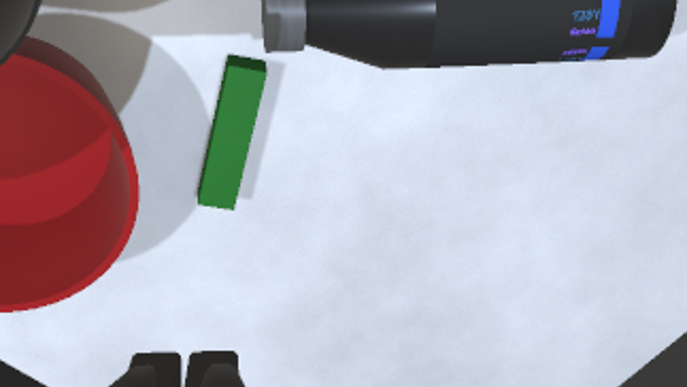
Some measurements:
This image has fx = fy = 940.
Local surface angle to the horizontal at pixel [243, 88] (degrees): 0
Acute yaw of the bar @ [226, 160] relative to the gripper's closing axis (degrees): 77
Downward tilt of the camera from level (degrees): 59
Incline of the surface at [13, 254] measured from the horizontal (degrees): 76
